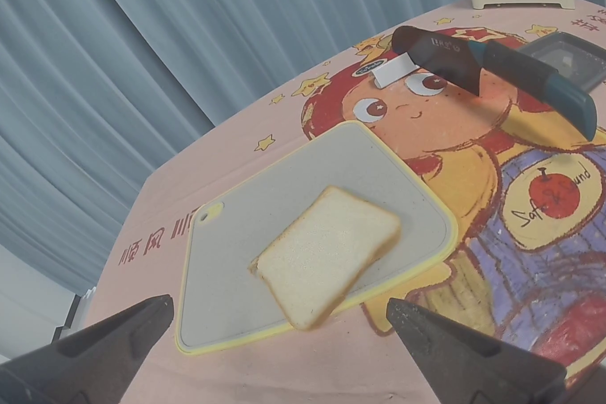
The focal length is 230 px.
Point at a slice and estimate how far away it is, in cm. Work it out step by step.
Location: (309, 267)
Opposite edges: (276, 301), (373, 204)
Size in pixels = √((373 - 276)² + (301 - 204)²) = 137 px
True size ≈ 10.3 cm
Distance from the camera = focal length · true size / size in pixels = 230 · 10.3 / 137 = 17.3 cm
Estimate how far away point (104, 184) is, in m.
1.214
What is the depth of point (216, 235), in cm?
25.8
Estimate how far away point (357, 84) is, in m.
0.326
